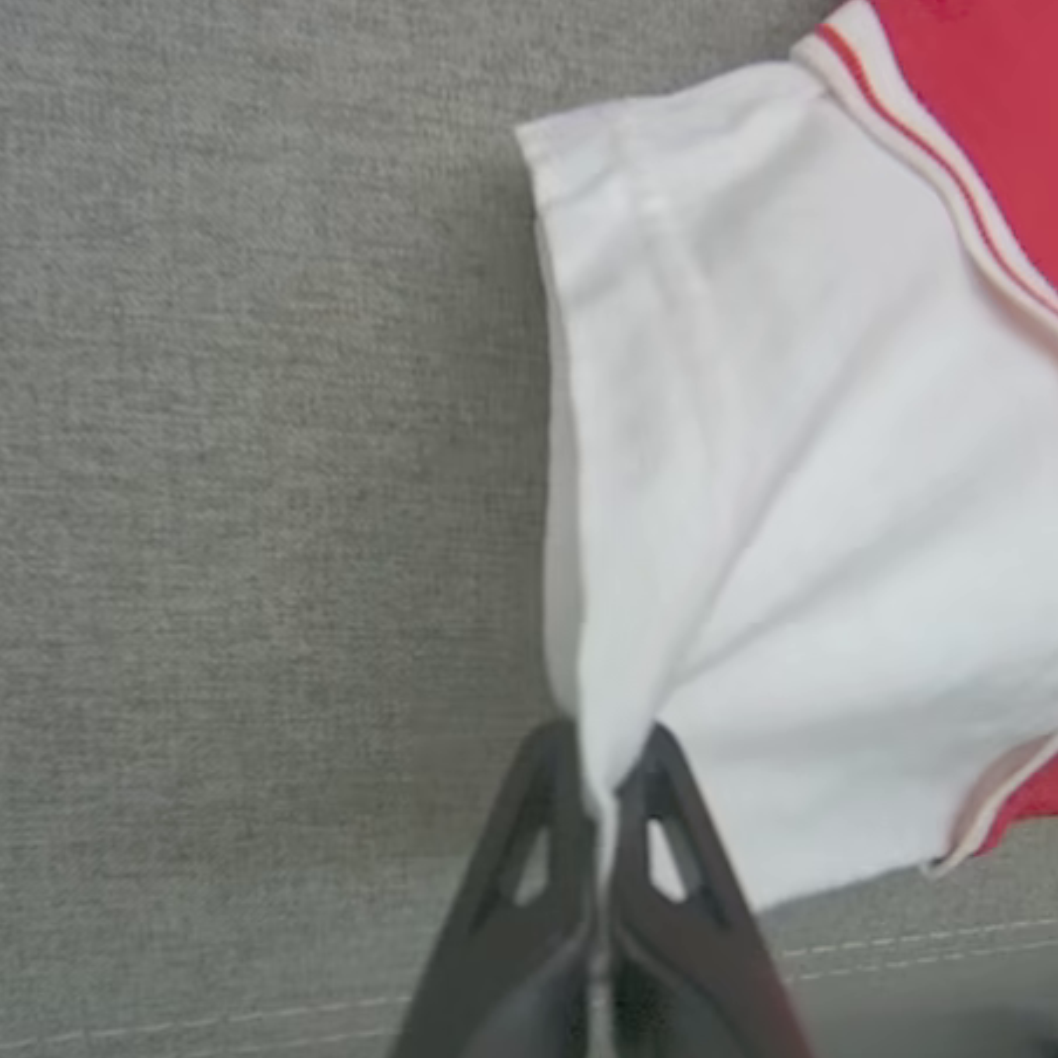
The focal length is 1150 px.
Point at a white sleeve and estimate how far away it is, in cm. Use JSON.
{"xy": [836, 555], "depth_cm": 14.6}
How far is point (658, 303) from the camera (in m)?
0.144
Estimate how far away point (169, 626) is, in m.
0.168
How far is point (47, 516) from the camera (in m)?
0.161
